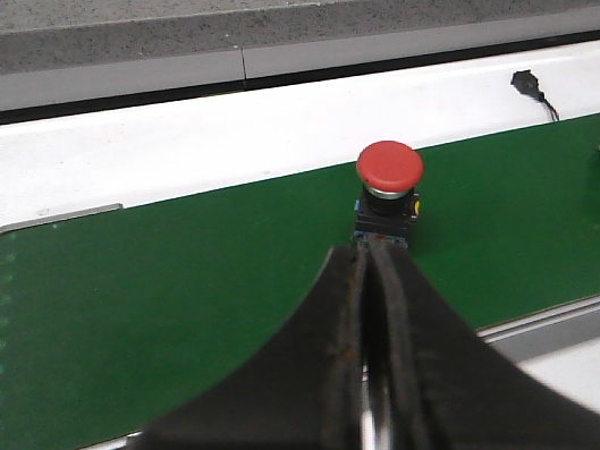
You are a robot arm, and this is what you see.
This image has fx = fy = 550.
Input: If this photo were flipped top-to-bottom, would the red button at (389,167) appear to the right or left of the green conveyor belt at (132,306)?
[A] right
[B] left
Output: A
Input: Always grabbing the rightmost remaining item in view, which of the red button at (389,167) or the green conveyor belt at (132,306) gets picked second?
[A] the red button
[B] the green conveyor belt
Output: B
